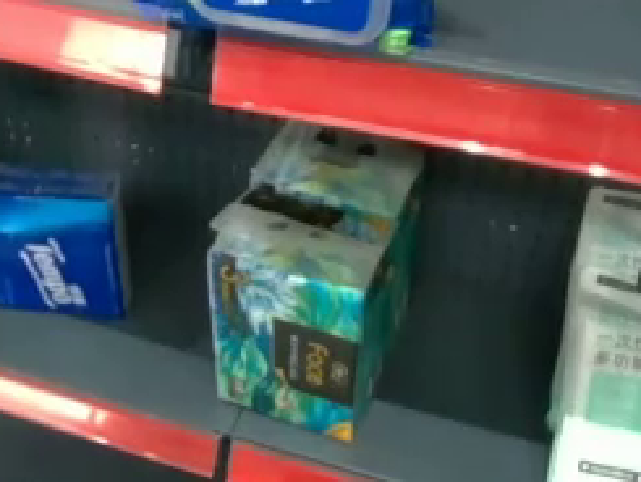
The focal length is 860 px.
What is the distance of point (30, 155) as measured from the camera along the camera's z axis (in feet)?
3.123

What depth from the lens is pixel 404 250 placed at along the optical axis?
29.69 inches

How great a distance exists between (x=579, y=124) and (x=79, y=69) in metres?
0.286

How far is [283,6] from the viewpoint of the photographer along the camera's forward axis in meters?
0.464

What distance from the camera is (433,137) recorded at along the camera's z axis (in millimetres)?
477

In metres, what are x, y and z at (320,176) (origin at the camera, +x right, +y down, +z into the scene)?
(-0.004, -0.054, 0.725)

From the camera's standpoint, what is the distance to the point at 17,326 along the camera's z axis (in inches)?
32.83

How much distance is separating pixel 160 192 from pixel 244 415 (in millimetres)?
286

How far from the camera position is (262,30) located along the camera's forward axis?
48.1 cm

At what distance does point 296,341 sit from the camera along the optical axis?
681mm

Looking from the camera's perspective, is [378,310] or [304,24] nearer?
[304,24]

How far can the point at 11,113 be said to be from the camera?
0.927 metres

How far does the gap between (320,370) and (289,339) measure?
0.128 feet

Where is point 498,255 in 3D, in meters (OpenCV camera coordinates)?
(0.174, 0.014, 0.877)

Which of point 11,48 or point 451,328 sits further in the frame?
point 451,328

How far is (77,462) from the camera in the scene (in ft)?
3.666

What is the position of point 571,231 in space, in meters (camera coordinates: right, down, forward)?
(0.235, -0.009, 0.841)

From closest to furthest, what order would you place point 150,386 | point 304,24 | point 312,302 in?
point 304,24 < point 312,302 < point 150,386

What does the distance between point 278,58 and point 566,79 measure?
0.155m

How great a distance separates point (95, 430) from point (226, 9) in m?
0.447

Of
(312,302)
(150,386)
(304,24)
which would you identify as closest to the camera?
(304,24)

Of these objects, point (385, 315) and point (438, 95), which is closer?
point (438, 95)

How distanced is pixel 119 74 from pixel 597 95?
0.266 meters
